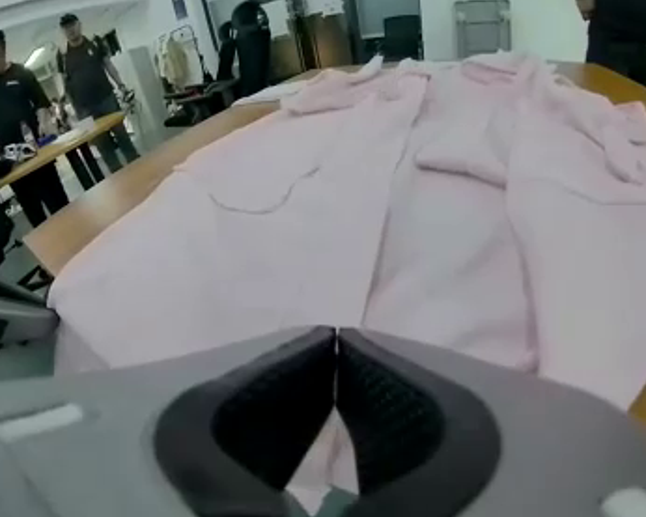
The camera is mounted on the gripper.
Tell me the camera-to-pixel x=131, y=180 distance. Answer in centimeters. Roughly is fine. 38 cm.
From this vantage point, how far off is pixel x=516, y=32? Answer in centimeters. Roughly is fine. 212 cm.
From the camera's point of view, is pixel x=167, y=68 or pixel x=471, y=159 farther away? Pixel x=167, y=68.
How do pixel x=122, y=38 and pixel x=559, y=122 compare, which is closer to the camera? Pixel x=559, y=122.
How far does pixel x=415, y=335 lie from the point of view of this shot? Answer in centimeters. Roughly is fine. 13 cm.
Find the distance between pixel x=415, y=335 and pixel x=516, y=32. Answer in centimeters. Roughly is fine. 389 cm.
